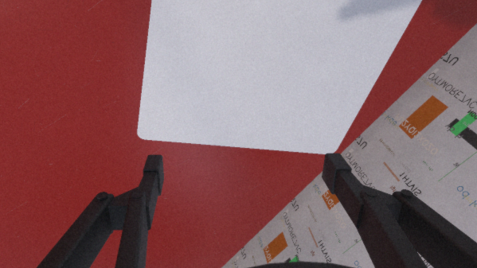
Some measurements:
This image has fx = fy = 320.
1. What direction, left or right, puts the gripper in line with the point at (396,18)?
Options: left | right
right
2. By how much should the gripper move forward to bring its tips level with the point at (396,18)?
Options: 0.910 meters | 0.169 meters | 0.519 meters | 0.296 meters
0.296 meters
